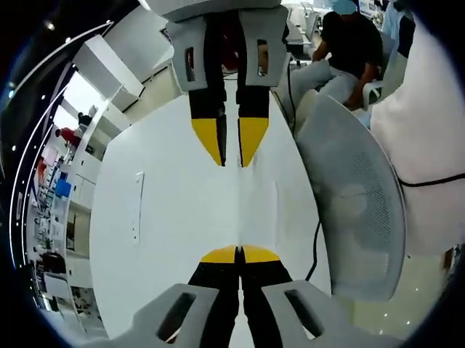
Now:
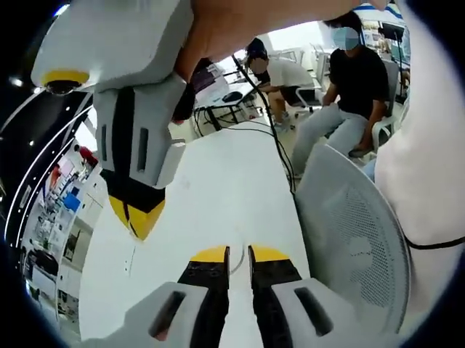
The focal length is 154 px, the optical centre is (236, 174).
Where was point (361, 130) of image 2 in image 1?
[351, 87]
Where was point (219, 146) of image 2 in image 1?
hidden
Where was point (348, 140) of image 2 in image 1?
[338, 95]
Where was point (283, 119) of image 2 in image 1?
hidden
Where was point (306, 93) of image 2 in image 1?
[294, 48]
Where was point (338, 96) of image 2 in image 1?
[329, 53]
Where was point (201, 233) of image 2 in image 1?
[209, 182]
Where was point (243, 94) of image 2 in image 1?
hidden
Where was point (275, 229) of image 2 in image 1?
[281, 171]
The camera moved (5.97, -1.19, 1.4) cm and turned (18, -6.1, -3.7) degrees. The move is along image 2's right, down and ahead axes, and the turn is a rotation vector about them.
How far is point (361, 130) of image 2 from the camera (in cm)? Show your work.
Same point in image 1: (351, 87)
Lens distortion: too large to triangulate
Estimated depth ≈ 65.8 cm
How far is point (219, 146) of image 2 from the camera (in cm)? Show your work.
Same point in image 1: hidden, so can't triangulate
Estimated depth ≈ 68.3 cm
